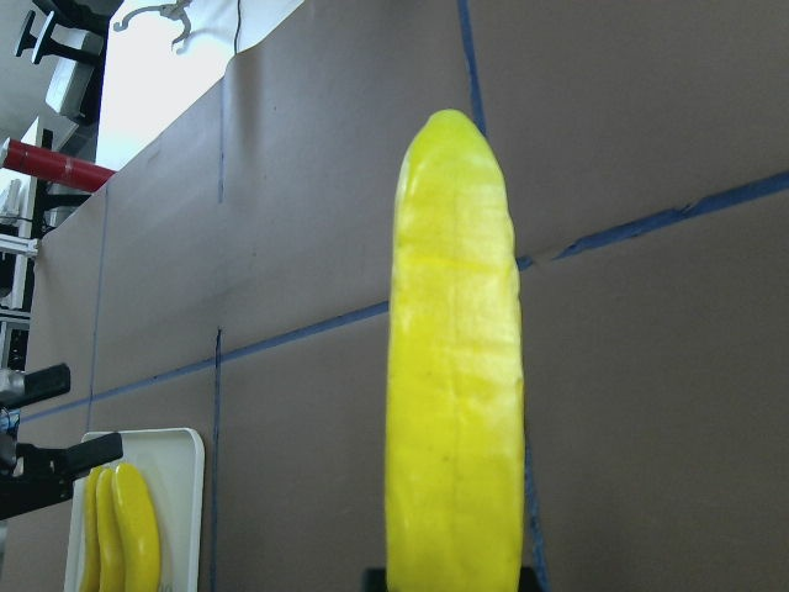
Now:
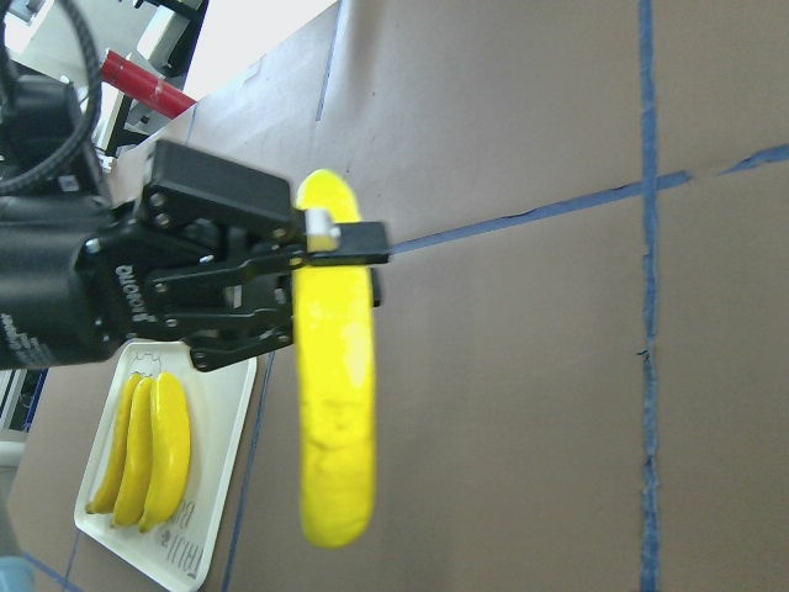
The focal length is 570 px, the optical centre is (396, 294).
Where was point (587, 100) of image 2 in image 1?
hidden
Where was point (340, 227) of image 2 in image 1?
moved
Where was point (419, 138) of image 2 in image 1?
[312, 222]
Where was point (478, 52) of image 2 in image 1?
[349, 137]
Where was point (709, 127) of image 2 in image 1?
[540, 215]
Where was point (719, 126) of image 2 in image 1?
[547, 214]
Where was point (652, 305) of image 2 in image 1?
hidden
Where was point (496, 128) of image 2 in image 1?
[374, 213]
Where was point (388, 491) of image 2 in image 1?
[333, 563]
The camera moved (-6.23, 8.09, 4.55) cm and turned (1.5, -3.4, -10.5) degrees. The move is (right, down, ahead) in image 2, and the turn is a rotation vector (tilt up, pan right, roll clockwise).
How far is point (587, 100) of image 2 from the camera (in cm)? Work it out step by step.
In image 1: hidden, so can't triangulate
Depth ~ 43.1 cm
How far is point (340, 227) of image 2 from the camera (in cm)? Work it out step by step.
In image 1: it moved, so can't triangulate
Depth ~ 27.7 cm
